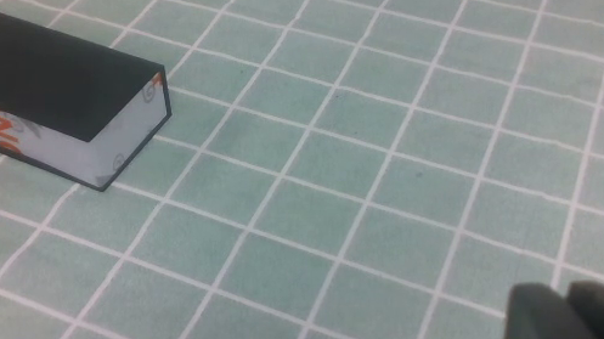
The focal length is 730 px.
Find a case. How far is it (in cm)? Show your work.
Pixel: (21, 69)
Edge pixels: (4, 154), (45, 28)
Span in pixels = √((45 - 4)² + (154 - 28)²) = 133 px
Real span ≈ 7.7 cm
Depth = focal length × real span / span in pixels = 730 × 7.7 / 133 = 42.3 cm
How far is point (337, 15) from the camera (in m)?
0.519
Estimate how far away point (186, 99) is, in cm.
46.0
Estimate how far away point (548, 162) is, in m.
0.421
